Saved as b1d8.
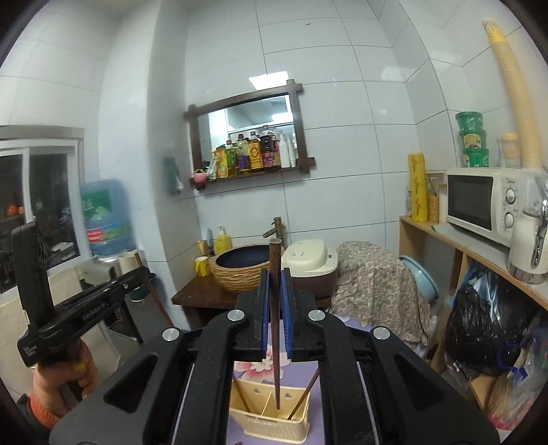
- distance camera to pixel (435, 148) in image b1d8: 848 mm
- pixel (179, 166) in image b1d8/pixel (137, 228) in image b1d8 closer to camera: pixel (137, 228) in image b1d8
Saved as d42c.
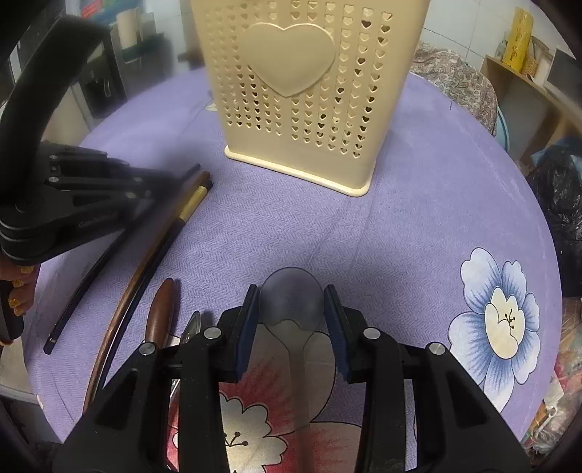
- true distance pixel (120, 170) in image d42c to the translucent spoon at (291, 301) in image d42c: 149 mm
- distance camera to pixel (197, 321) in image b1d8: 975 mm
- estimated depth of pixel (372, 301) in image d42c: 126 mm
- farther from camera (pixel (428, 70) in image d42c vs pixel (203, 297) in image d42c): pixel (428, 70) in image d42c
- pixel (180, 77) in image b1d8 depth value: 1123 mm
